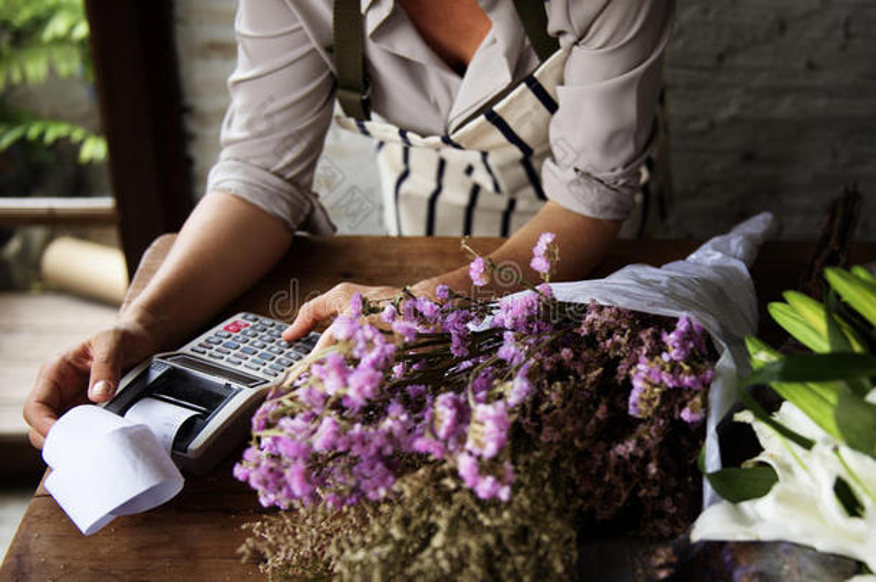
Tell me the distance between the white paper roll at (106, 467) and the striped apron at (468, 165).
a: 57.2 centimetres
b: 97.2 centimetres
a
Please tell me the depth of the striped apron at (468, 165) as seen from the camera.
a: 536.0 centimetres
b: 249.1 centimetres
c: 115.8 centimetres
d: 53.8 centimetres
c
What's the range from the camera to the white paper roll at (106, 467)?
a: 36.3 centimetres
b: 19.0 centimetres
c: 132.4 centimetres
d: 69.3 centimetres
d
